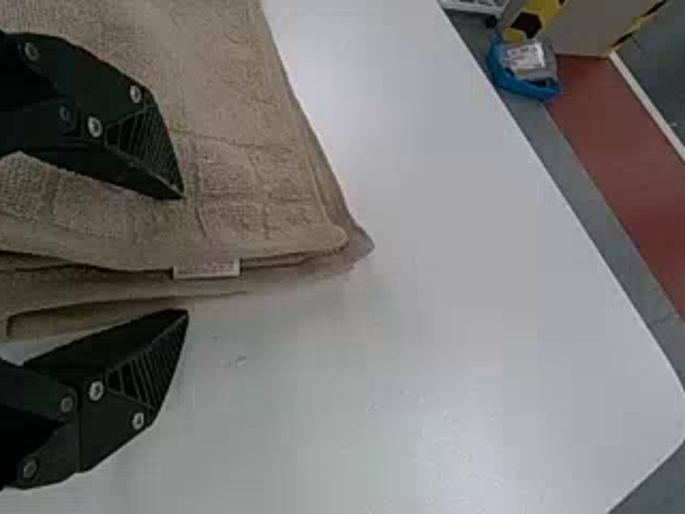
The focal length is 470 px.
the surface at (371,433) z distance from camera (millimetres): 208
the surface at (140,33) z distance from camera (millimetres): 236
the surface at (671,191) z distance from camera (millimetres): 2099
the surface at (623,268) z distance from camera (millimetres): 1693
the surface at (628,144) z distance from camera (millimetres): 2151
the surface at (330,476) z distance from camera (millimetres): 193
